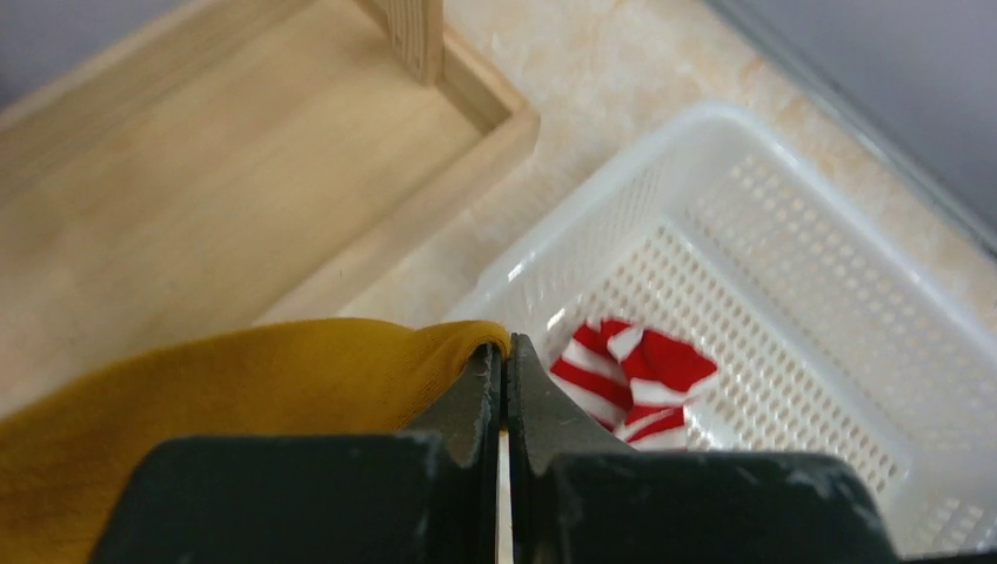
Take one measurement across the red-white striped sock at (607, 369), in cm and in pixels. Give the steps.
Physical size ~ 8.4 cm
Opposite edges: (566, 349), (683, 406)
Apparent size = sqrt((683 - 566)**2 + (406 - 349)**2) = 130 px
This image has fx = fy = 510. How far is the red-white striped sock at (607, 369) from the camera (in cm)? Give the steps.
Distance from the camera = focal length * physical size / apparent size = 510 * 8.4 / 130 = 33.0 cm
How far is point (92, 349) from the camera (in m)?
0.351
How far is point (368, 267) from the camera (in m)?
0.348
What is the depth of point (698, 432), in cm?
37.2
